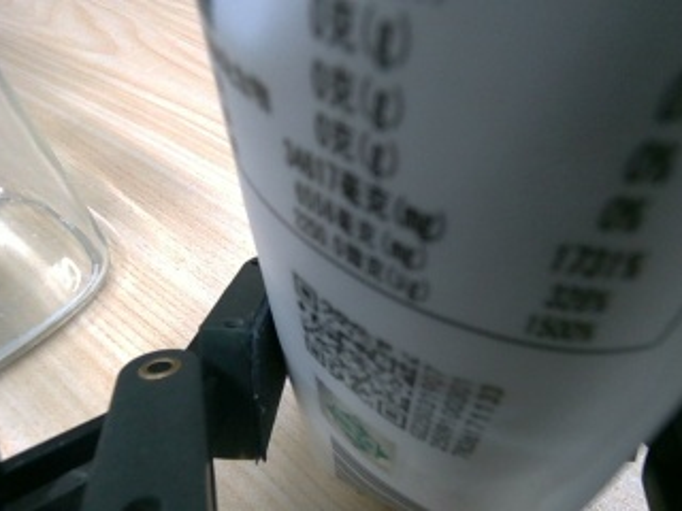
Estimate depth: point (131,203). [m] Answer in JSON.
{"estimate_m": 0.168}
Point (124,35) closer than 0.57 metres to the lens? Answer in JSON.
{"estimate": true}
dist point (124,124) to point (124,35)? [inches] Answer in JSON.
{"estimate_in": 3.3}
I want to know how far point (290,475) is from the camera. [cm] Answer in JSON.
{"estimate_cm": 10.9}
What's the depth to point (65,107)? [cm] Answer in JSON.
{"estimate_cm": 20.6}
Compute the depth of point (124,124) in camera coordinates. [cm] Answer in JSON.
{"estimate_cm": 19.8}
